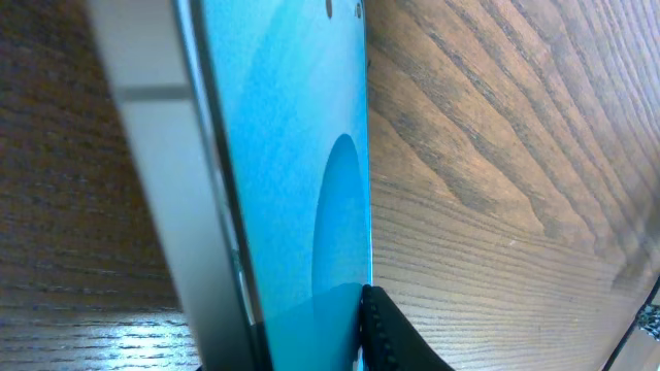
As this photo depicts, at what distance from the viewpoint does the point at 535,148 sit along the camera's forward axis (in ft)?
0.493

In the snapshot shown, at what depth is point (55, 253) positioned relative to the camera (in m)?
0.066

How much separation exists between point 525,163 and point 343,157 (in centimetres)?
10.8

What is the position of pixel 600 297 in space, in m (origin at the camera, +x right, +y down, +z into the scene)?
(0.226, 0.094, 0.281)

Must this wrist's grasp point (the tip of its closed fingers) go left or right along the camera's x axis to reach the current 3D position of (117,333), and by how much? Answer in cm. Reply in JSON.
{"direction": "left", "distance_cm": 5.0}

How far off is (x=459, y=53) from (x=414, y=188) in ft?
0.152

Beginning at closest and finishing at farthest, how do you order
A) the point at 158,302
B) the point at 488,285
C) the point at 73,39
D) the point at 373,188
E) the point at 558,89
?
the point at 73,39
the point at 158,302
the point at 373,188
the point at 558,89
the point at 488,285

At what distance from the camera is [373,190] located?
0.106 m

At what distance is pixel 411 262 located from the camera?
128mm

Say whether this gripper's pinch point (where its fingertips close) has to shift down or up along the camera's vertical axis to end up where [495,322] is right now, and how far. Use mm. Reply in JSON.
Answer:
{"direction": "down", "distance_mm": 42}

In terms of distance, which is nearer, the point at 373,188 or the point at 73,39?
the point at 73,39

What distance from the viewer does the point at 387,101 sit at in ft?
0.323

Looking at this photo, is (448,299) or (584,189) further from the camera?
(584,189)

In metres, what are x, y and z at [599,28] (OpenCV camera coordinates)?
(0.119, -0.070, 0.148)

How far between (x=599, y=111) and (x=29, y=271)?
23.3 centimetres

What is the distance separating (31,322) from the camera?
6.8cm

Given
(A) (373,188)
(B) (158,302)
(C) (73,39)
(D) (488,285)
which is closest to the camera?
(C) (73,39)

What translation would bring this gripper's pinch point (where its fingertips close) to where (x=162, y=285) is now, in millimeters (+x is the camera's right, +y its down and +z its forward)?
(-40, -10, -16)

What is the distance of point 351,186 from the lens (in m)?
0.086

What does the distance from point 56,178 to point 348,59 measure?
64 millimetres

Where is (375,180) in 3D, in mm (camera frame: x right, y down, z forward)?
(13, -2, 105)

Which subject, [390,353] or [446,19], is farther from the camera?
[446,19]

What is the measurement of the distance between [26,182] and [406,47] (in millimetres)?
93

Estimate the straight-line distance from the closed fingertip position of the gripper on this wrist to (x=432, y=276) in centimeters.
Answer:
6.1

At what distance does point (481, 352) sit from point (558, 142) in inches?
4.77

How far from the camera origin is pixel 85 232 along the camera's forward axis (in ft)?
0.223

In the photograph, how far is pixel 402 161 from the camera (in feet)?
0.358
